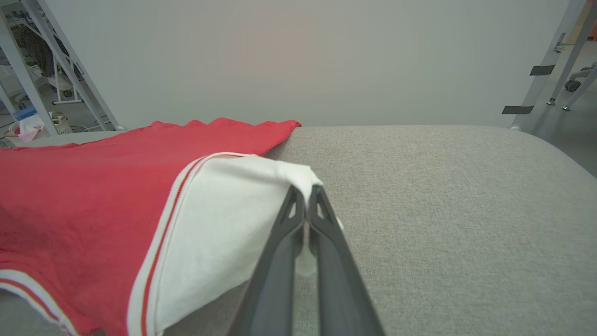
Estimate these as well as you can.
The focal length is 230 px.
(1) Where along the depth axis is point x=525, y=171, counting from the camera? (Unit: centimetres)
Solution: around 26.1 centimetres
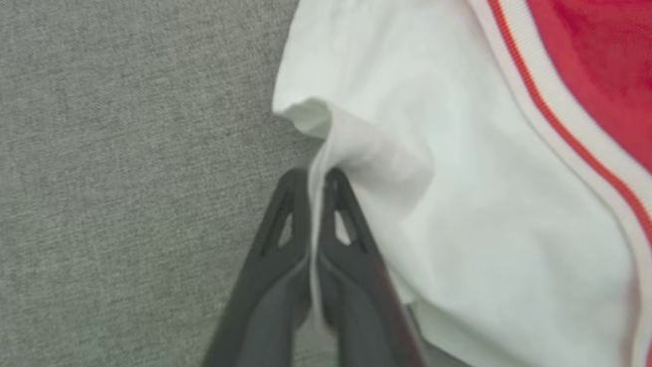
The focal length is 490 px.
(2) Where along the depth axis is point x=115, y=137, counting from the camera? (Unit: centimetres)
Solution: around 14.7 centimetres
